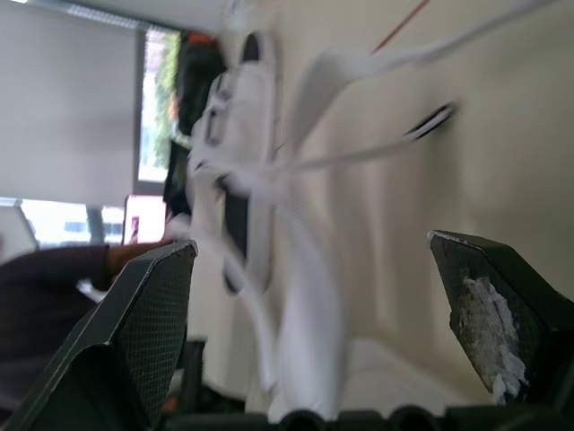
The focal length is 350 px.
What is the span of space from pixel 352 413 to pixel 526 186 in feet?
0.257

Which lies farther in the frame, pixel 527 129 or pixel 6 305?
pixel 6 305

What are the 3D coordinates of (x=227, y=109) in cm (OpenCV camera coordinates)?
(-5.4, -9.3, 30.7)

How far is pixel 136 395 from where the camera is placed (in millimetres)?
64

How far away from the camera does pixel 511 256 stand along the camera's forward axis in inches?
2.84

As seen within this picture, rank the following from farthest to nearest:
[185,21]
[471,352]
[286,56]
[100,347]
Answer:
[185,21] → [286,56] → [471,352] → [100,347]

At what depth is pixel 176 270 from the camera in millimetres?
88

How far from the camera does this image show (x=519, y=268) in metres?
0.069

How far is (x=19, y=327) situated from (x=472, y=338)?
44.24 inches

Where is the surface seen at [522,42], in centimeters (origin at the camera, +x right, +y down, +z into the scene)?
(6.9, -5.1, 10.1)

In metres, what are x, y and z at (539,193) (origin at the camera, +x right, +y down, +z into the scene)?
(0.068, -0.006, 0.093)

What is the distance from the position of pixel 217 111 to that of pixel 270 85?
5.2cm

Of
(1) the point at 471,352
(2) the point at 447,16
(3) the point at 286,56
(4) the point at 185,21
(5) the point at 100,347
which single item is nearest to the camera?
(5) the point at 100,347

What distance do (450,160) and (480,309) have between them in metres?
0.062

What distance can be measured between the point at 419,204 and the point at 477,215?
0.087ft

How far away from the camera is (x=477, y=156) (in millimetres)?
112

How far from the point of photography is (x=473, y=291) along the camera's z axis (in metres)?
0.079

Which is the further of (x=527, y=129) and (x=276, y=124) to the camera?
(x=276, y=124)

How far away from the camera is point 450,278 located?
3.63 inches

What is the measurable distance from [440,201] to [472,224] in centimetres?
1.6

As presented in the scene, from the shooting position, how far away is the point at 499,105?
0.106 metres

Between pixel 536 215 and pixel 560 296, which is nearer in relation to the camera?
pixel 560 296

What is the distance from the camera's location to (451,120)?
123 millimetres
